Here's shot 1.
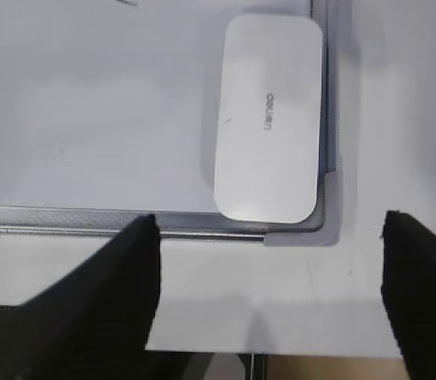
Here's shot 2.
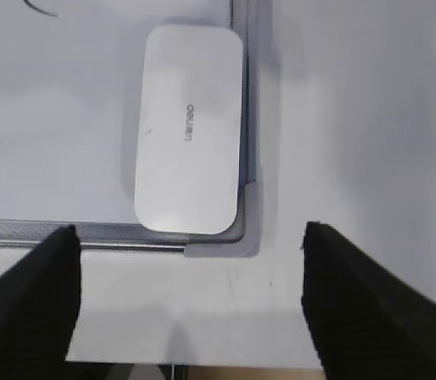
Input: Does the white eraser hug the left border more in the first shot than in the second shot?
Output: No
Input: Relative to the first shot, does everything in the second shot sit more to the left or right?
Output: Left
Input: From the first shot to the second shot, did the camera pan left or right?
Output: Right
